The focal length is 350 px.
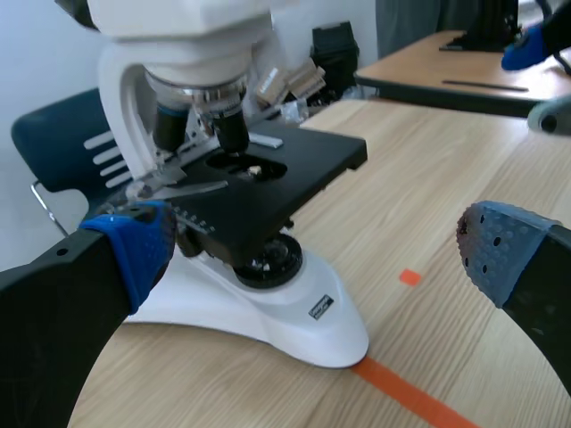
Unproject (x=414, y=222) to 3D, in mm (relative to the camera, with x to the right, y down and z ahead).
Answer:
(159, 3, 442)

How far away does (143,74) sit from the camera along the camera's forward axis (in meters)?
0.251

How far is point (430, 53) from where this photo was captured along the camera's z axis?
93.5 centimetres

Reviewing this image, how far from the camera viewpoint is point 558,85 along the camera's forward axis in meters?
0.649

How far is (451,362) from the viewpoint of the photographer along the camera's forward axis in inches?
11.64

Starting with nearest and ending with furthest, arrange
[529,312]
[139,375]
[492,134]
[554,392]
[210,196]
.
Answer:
[529,312], [210,196], [554,392], [139,375], [492,134]

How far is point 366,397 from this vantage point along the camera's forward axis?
0.286m

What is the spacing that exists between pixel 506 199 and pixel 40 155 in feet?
3.659

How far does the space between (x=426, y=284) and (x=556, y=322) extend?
0.990ft

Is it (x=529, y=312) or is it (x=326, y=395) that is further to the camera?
(x=326, y=395)

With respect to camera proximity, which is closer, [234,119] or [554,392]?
[234,119]

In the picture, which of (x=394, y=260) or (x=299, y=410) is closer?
(x=299, y=410)

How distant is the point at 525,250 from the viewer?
0.270 feet

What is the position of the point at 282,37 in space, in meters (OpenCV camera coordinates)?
(-0.036, -1.092, 2.072)

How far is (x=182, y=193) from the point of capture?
0.243m

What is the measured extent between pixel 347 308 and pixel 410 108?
21.39 inches

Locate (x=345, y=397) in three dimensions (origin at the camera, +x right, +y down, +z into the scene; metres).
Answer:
(0.047, 0.147, 0.289)

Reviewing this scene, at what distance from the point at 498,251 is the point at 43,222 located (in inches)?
50.01

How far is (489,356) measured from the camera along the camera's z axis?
11.57 inches

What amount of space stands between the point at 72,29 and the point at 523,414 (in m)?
1.405

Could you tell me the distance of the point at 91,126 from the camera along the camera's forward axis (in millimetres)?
1063

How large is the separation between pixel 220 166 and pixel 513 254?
230mm

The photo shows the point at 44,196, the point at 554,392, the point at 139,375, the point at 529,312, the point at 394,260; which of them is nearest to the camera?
the point at 529,312
